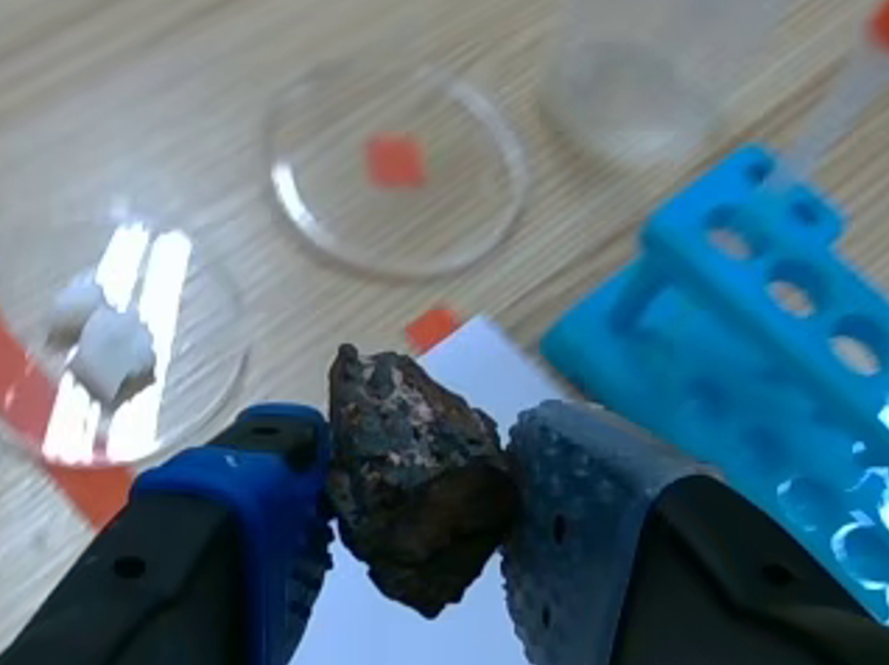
> Does the width of the dark rock near (423, 501) exceed 6 cm? Yes or no?
no
> Not the length, the width: how wide is the petri dish near (392, 163)?
~9.1 cm
> What distance separates the dark rock near (423, 501) from the camera?
~13.4 cm
